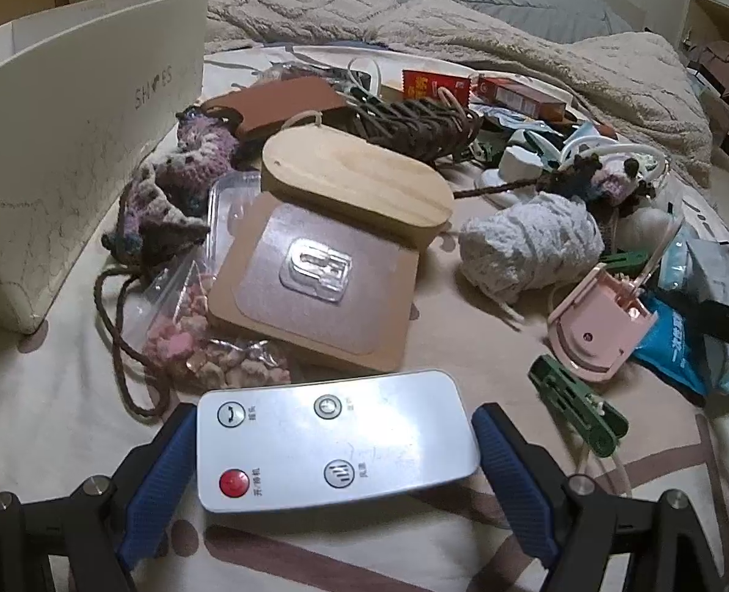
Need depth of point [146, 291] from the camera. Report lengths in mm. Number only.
140
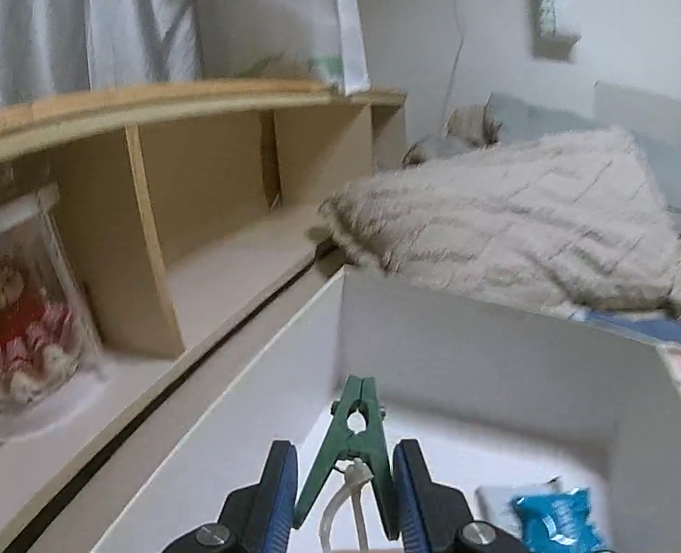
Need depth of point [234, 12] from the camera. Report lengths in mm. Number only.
692
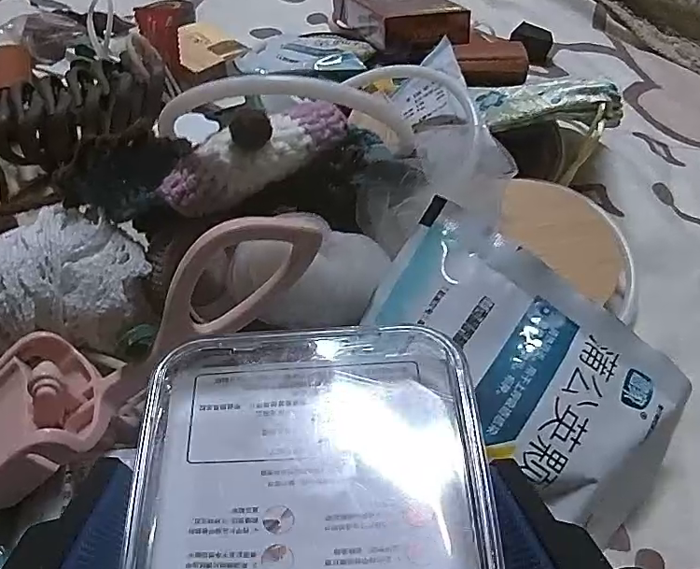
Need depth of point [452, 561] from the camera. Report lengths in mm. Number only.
97
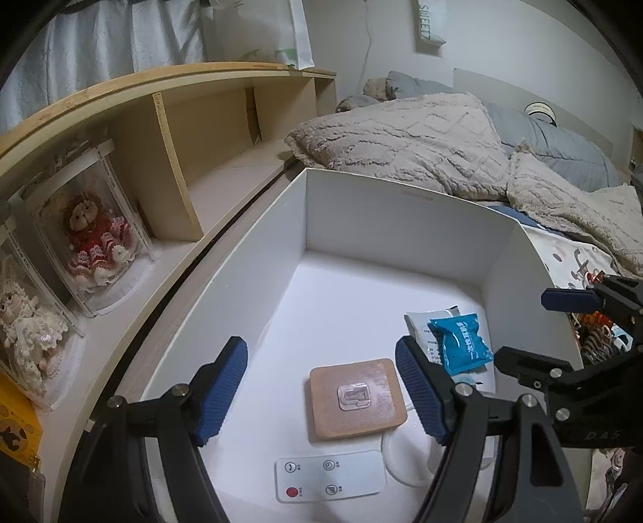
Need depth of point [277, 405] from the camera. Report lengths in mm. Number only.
188
